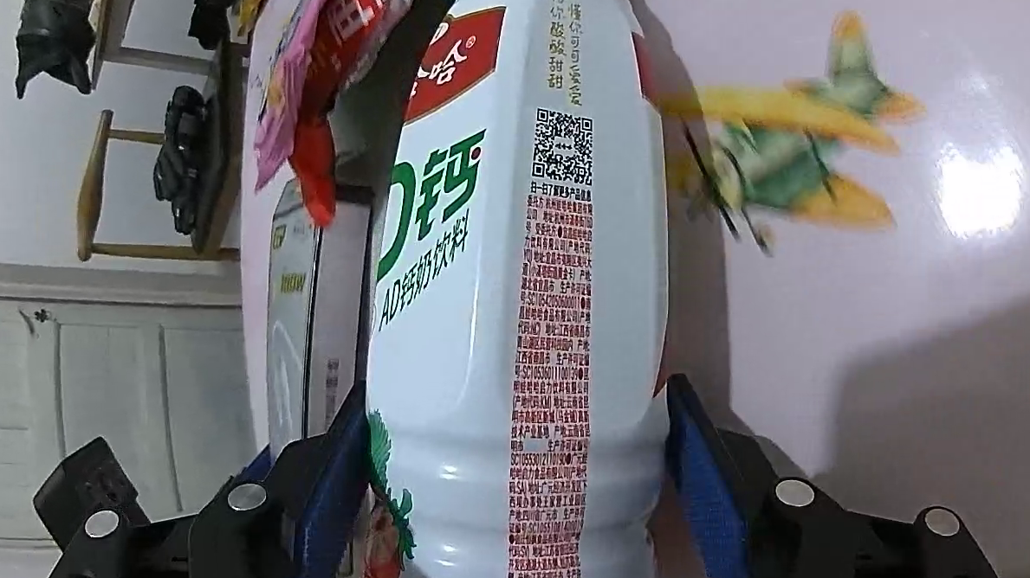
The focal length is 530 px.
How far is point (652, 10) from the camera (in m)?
0.137
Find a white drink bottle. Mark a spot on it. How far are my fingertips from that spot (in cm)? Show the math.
Where the fingertips would meet: at (531, 406), depth ≈ 12.9 cm
White drink bottle: at (512, 296), depth ≈ 9.1 cm
Forward = object depth − fingertip depth = 9.1 − 12.9 = -3.8 cm
Right of the fingertips ≈ -0.4 cm
Down from the fingertips ≈ -3.0 cm
Distance = √(forward² + right² + down²) = √((-3.8)² + (-0.4)² + (-3.0)²) = 4.9 cm
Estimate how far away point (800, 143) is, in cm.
10.6
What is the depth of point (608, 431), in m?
0.089
